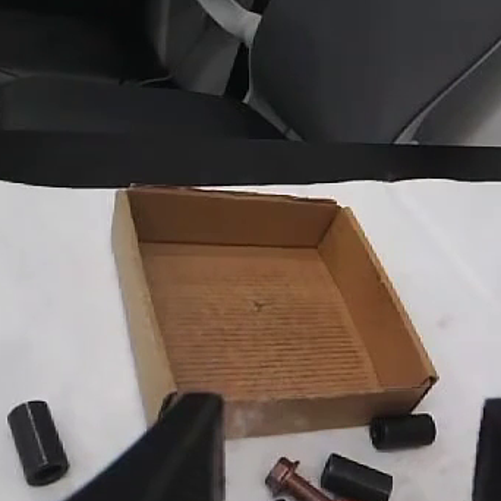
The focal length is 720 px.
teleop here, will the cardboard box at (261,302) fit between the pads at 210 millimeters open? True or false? true
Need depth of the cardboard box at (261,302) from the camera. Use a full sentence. Judging by eye, the cardboard box at (261,302) is 451 millimeters from the camera.
